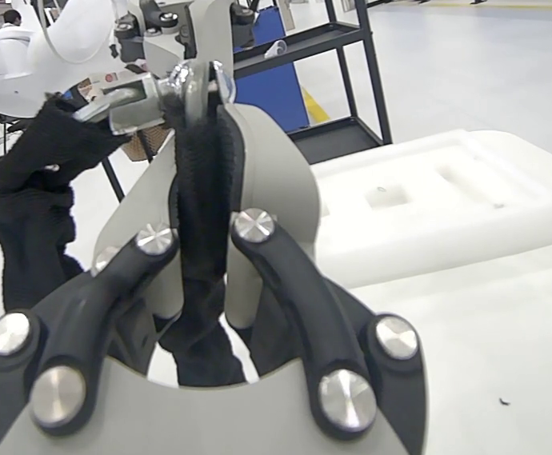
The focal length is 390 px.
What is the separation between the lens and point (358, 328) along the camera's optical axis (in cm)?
8.3

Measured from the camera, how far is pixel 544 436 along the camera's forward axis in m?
0.29

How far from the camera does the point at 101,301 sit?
0.245ft

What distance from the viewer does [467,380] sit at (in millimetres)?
336

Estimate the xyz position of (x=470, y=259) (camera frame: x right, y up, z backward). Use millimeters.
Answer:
(190, -30, -423)

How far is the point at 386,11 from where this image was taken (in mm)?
4942

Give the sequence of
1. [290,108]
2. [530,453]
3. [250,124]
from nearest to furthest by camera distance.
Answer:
1. [250,124]
2. [530,453]
3. [290,108]

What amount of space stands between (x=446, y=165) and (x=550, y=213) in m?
0.14

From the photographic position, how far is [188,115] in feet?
0.33

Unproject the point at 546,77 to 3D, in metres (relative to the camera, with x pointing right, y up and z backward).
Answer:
(1.506, 0.815, -2.167)

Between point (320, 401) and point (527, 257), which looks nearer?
point (320, 401)

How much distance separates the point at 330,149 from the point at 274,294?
1.14m

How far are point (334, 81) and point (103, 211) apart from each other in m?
2.05

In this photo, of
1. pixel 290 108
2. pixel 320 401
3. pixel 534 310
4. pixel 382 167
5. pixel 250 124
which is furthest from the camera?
pixel 290 108

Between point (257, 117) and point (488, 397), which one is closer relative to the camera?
point (257, 117)

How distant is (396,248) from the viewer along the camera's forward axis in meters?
0.41

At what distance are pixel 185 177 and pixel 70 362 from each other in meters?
0.05

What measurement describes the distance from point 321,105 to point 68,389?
9.191 ft

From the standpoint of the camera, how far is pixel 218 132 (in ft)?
0.34

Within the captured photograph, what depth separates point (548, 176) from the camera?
1.631ft

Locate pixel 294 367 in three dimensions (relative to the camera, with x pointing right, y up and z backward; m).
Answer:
(0.002, -0.023, -0.073)
